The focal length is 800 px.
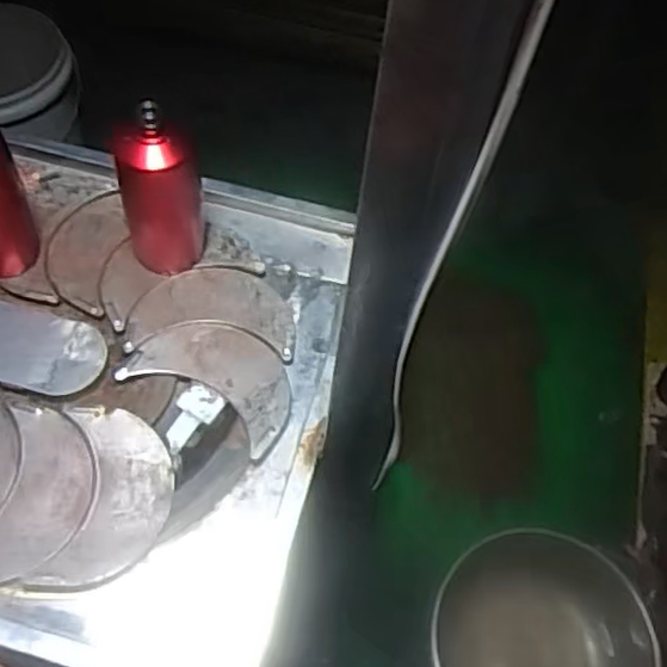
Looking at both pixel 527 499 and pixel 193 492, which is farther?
pixel 527 499

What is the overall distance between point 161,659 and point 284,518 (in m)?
0.16

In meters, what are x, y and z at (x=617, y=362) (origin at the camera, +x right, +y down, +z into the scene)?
(0.589, 0.059, 1.668)

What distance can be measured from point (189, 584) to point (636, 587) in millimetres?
812

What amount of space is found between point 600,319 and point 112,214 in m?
1.15

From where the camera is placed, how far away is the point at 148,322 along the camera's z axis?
0.86 m

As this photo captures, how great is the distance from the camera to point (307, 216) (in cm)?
94.3

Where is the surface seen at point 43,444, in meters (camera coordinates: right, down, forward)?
(-0.277, 0.106, 0.776)

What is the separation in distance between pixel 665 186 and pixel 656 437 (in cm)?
52.6

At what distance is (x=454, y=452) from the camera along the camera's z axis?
5.263 ft

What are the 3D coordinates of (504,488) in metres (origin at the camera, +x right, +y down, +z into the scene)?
(0.328, 0.298, 1.559)

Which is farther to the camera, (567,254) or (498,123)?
(567,254)

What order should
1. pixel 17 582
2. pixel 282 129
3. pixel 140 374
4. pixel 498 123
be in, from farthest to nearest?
1. pixel 282 129
2. pixel 140 374
3. pixel 17 582
4. pixel 498 123

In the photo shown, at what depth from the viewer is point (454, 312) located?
174.2 cm

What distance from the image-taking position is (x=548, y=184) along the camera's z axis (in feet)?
5.76

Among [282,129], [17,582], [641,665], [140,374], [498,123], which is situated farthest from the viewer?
[282,129]

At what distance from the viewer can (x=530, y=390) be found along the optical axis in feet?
5.46

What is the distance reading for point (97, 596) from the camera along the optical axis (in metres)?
0.72

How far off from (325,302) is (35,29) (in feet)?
3.14

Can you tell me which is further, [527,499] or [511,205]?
[511,205]

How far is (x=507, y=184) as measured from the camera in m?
1.77

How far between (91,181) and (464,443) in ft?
3.14

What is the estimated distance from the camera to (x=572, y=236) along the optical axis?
1761mm
